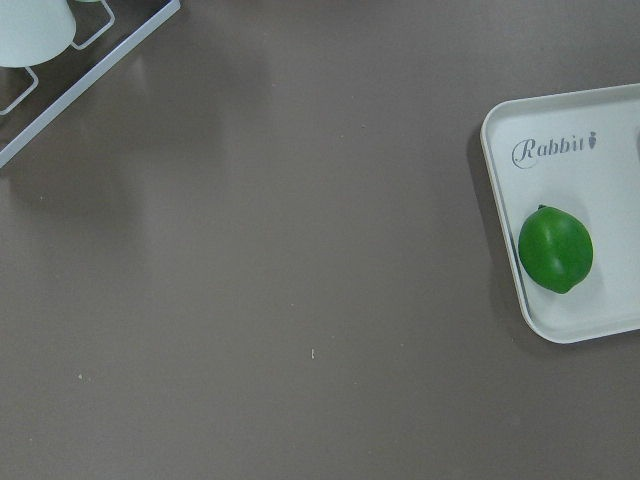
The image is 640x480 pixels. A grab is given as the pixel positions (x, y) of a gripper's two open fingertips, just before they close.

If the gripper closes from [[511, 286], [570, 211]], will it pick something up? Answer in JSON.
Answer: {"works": true}

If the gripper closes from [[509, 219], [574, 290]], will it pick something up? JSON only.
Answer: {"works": true}

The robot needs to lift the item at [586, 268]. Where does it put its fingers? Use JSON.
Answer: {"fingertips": [[527, 201], [561, 300]]}

